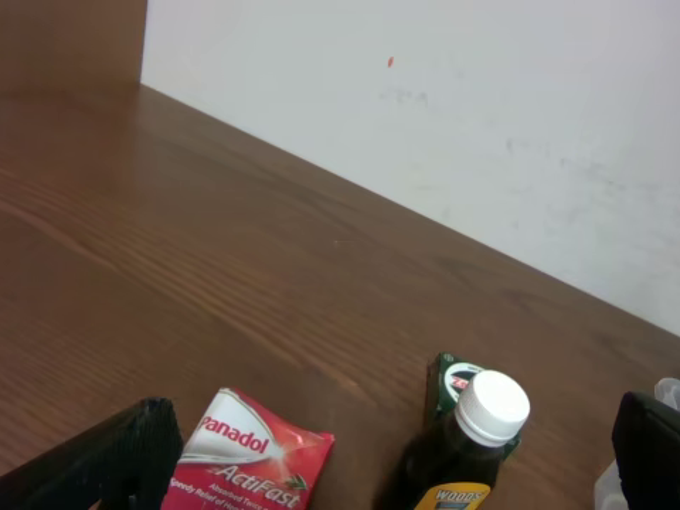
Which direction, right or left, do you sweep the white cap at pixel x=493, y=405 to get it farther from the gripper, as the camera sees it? right
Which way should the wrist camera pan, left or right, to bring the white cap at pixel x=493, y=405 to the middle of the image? right
